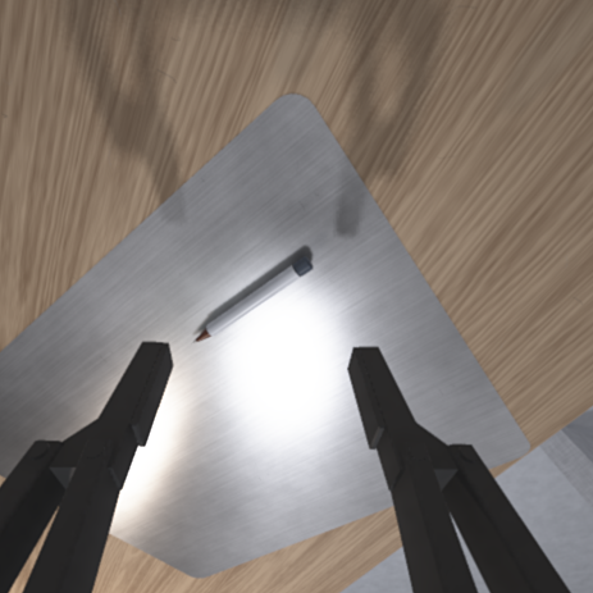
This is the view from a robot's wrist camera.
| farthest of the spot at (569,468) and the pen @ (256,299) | the spot at (569,468) |
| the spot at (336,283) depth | 0.168 m |
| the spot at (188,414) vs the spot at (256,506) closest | the spot at (188,414) |
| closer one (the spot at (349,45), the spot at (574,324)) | the spot at (349,45) |
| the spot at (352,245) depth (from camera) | 0.157 m |
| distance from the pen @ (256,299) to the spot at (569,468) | 1.612 m |
